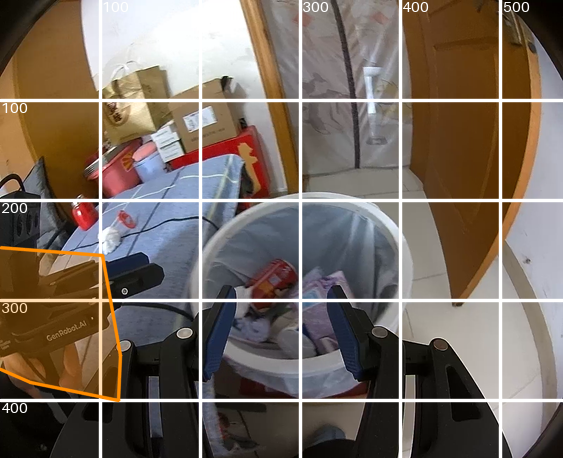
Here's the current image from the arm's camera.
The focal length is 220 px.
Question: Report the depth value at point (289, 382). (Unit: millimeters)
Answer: roughly 176 mm

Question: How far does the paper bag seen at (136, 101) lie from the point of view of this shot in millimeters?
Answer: roughly 613 mm

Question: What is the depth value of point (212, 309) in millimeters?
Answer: roughly 92 mm

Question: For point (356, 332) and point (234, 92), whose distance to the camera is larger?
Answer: point (234, 92)

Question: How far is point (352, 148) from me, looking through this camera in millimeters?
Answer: roughly 1238 mm

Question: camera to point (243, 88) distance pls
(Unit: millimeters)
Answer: roughly 793 mm

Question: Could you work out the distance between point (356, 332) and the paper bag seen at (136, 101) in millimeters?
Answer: roughly 1012 mm

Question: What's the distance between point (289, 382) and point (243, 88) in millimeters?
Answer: roughly 1027 mm

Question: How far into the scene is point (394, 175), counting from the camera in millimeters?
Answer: roughly 1218 mm

